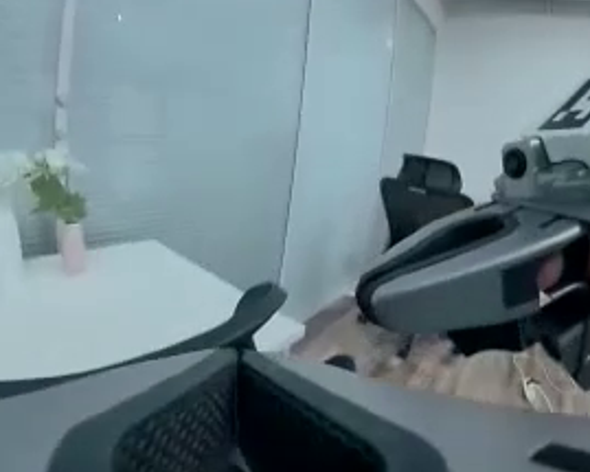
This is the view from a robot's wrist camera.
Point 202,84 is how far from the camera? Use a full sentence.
From where the picture was taken, point 202,84 is about 1.04 m away.
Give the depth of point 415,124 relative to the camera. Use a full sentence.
From the viewpoint of this photo, point 415,124 is 2.76 m away.
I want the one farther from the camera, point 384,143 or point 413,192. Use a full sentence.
Of the pair point 384,143 and point 413,192, the one farther out is point 384,143.
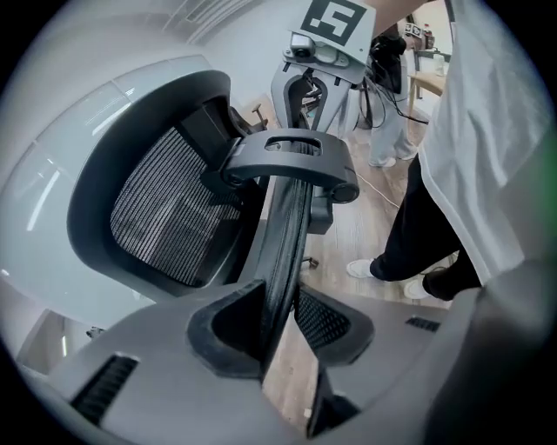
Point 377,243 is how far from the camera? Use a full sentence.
From where the picture was taken, point 377,243 is about 0.74 m away.
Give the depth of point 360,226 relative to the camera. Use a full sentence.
From the viewpoint of this photo, point 360,226 is 0.85 m away.
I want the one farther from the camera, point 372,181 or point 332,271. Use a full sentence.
Of the pair point 372,181 and point 332,271, the one farther out is point 372,181.
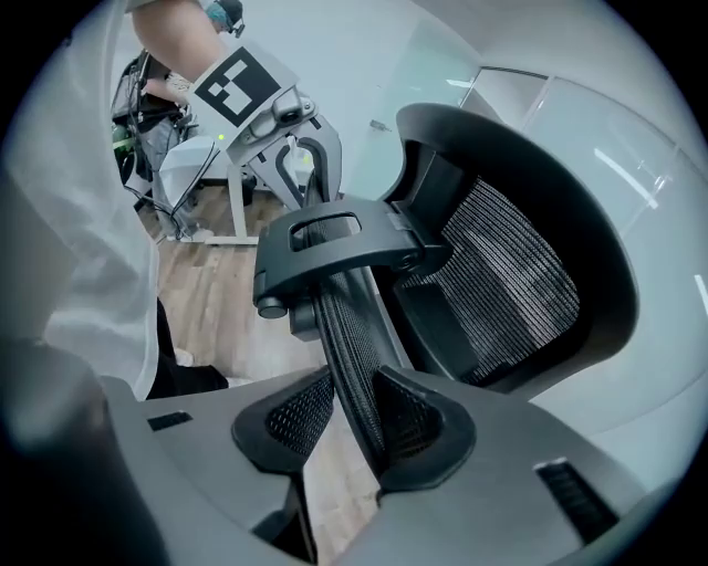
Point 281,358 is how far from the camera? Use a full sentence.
From where the picture was taken, point 281,358 is about 0.77 m away.
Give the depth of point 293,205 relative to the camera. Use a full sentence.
From the viewpoint of this photo, point 293,205 is 0.19 m away.
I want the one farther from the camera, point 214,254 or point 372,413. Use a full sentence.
Of the pair point 214,254 and point 372,413, the one farther out is point 214,254.
